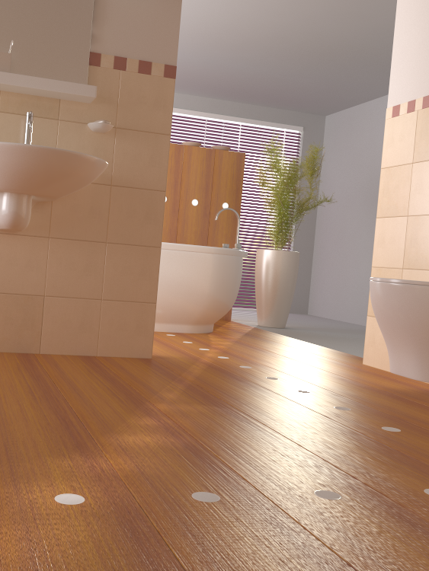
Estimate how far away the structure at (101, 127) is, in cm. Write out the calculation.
Opposite edges: (87, 126), (113, 126)
Physical size ≈ 11.5 cm
Size in the image = 113 - 87 = 26 px
Focal length ≈ 680 px
Distance = focal length · physical size / size in the image = 680 · 11.5 / 26 = 300.8 cm
